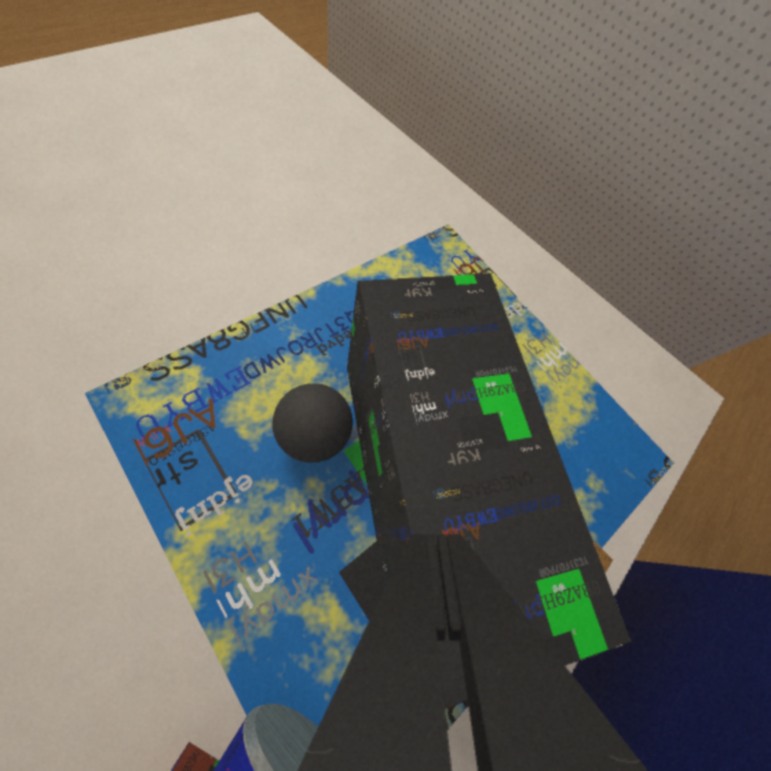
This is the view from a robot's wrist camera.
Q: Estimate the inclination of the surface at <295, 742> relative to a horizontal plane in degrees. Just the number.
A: 90
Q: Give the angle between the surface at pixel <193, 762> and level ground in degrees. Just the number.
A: 90
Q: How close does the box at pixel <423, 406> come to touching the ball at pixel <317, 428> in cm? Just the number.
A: 0.6
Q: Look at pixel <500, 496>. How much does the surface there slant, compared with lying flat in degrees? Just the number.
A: 0
